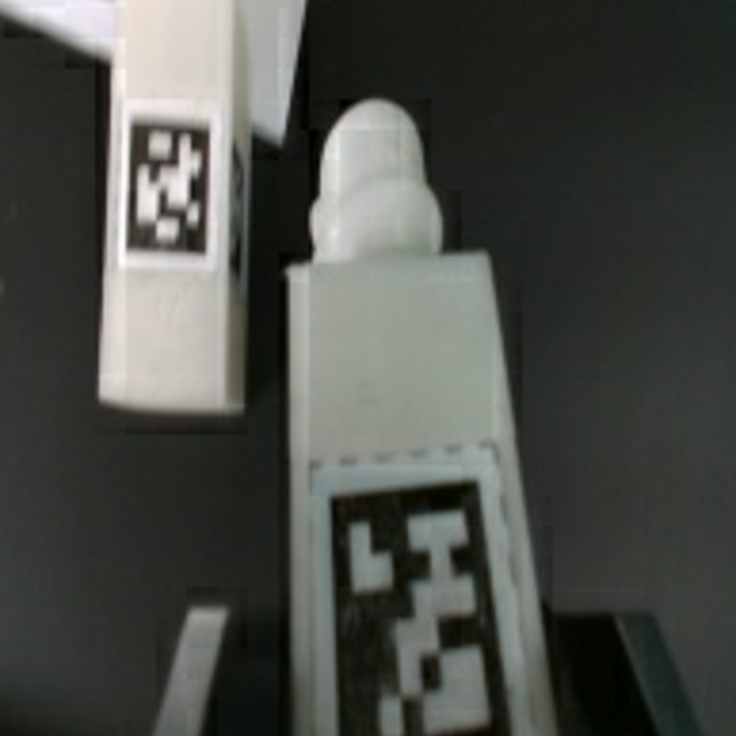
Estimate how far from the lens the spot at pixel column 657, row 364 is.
The camera is 7.4 inches from the spot at pixel column 657, row 364.

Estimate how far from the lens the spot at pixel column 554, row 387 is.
The camera is 7.3 inches from the spot at pixel column 554, row 387.

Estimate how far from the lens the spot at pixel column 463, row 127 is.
The camera is 7.4 inches from the spot at pixel column 463, row 127.

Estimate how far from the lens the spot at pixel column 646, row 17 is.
The camera is 7.6 inches from the spot at pixel column 646, row 17.

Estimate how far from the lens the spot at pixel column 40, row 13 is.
The camera is 7.1 inches from the spot at pixel column 40, row 13.

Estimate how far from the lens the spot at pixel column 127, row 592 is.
The camera is 7.0 inches from the spot at pixel column 127, row 592.

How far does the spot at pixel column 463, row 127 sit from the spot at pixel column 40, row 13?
My estimate is 5.1 inches.

